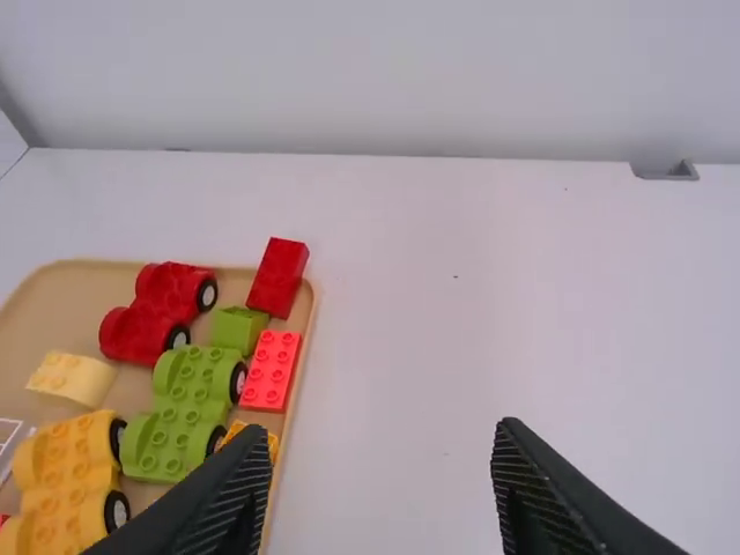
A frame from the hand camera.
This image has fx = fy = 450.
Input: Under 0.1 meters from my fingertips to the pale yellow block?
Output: no
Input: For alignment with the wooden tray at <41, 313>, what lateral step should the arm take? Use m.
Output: left: 0.291
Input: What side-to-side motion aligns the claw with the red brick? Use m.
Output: left: 0.081
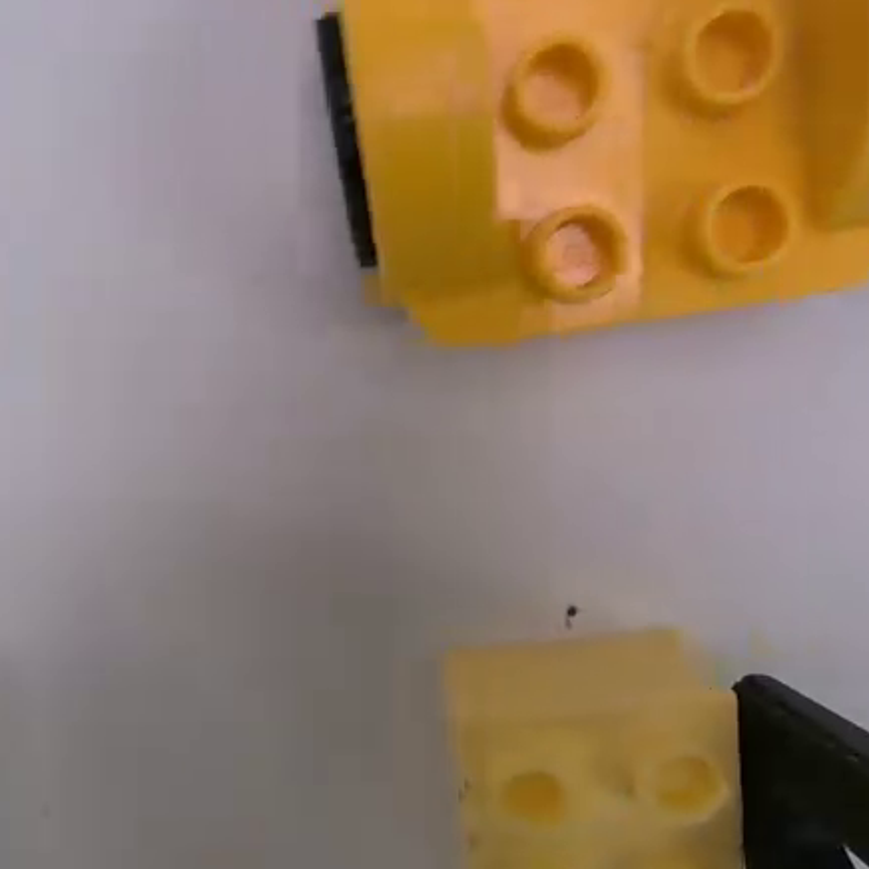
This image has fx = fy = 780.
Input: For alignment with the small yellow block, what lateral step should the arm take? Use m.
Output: right: 0.027
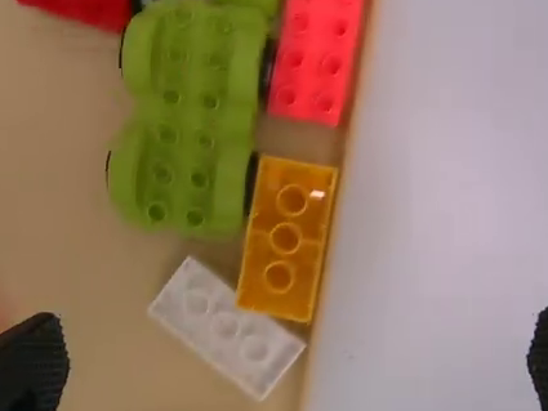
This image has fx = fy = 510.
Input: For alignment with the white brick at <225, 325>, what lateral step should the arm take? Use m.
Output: left: 0.032
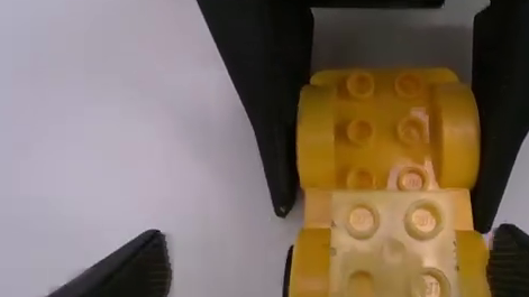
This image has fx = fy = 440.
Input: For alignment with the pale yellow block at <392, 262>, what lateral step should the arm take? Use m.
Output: right: 0.016
